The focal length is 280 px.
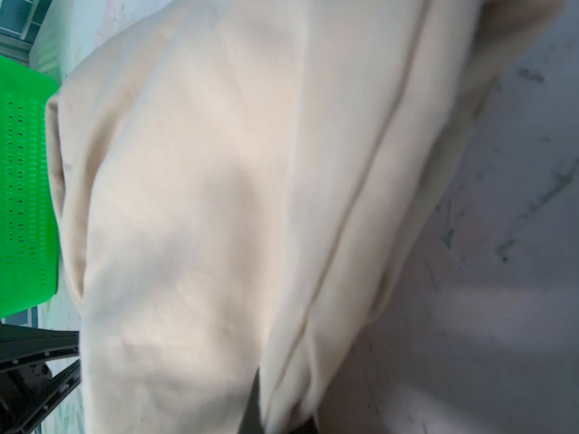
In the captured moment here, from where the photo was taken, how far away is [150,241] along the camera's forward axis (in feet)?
0.339

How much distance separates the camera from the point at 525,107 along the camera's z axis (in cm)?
7.6

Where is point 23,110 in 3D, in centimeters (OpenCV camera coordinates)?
(-32.7, -12.2, 32.6)

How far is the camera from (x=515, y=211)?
0.078 m

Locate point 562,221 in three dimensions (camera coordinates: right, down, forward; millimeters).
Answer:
(66, 1, 73)

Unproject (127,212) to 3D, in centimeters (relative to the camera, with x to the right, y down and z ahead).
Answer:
(-6.5, -0.2, 10.9)

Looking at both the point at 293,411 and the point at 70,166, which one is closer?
the point at 293,411

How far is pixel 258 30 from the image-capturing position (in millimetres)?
74

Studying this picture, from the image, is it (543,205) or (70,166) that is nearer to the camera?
(543,205)

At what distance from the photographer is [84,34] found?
1.020 feet

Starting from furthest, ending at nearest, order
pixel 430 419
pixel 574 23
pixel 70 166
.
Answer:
1. pixel 70 166
2. pixel 430 419
3. pixel 574 23

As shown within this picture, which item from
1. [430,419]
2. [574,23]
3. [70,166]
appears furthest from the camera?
[70,166]

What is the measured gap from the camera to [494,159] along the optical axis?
0.080 m

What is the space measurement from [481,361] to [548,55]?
7.6 centimetres

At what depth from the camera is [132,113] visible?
0.109 meters

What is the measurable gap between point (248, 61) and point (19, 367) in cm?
19.8

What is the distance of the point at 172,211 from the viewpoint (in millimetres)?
99

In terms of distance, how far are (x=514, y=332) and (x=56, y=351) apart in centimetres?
22.0

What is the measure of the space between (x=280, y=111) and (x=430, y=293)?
0.225ft

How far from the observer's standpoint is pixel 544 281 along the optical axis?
0.075m

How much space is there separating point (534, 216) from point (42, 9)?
26.54 inches

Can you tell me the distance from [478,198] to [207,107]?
0.271 feet

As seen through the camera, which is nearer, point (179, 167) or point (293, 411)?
point (293, 411)
